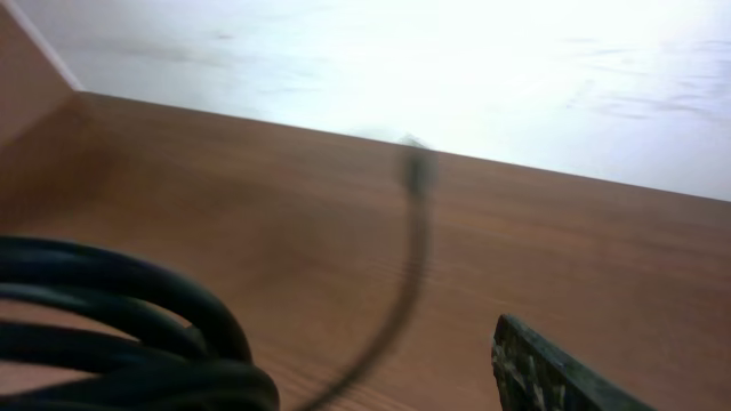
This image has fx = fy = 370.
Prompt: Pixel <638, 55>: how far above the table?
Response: 7.4 inches.

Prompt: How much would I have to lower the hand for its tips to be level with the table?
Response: 13.2 inches.

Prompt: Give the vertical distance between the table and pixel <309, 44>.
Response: 6.6 inches.

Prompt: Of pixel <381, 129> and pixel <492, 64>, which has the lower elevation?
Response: Pixel <381, 129>.

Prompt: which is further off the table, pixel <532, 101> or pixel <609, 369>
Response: Pixel <532, 101>.

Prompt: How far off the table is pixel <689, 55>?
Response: 7.6 inches.

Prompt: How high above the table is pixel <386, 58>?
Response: 6.2 inches.

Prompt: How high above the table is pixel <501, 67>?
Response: 6.3 inches.

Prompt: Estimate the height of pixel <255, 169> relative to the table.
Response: 0.0 inches.

